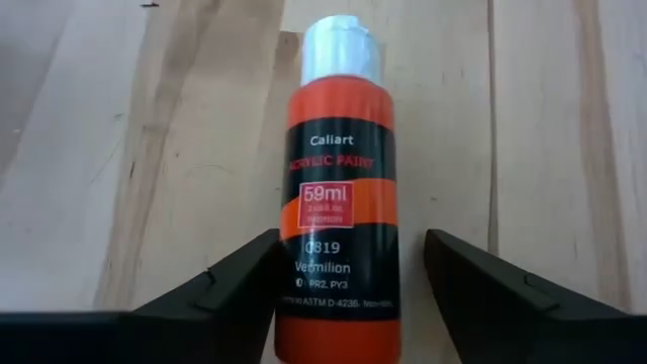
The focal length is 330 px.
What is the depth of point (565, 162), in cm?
11.1
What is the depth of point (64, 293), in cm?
10.0
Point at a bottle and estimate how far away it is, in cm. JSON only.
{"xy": [338, 308], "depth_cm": 7.5}
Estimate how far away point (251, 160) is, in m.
0.11
